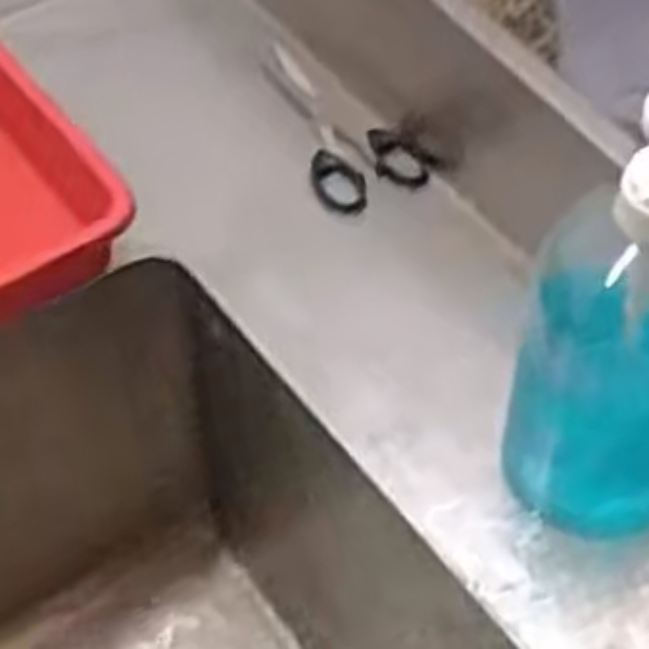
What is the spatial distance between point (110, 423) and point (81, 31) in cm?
26.5

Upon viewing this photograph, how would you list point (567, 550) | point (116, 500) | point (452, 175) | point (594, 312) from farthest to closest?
point (116, 500), point (452, 175), point (567, 550), point (594, 312)

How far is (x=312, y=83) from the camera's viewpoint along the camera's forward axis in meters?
0.852

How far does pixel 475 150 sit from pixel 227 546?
1.152ft

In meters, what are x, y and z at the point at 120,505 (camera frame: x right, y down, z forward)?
(-0.135, 0.120, 0.899)

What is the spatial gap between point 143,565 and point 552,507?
39.5cm

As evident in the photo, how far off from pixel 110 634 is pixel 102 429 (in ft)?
0.625

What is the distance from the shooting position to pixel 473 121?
32.50 inches

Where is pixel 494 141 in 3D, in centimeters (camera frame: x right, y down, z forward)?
(10.3, -11.1, 80.9)

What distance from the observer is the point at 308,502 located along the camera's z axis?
0.972 m

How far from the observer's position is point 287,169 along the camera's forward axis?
922mm

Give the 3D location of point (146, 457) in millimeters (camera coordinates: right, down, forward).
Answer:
(-114, 86, 872)

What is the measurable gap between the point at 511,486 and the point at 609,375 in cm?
10.3

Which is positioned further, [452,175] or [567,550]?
[452,175]

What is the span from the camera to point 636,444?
60.8 centimetres

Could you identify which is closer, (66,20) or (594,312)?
(594,312)

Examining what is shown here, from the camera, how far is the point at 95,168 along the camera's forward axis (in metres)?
0.723

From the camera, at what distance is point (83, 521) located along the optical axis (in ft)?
2.929

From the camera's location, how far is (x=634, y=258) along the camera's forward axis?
0.538 metres

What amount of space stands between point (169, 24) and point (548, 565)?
429 mm

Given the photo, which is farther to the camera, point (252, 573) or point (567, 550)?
point (252, 573)

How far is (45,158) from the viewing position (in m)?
0.744

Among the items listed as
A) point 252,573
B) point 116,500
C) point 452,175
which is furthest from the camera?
point 252,573
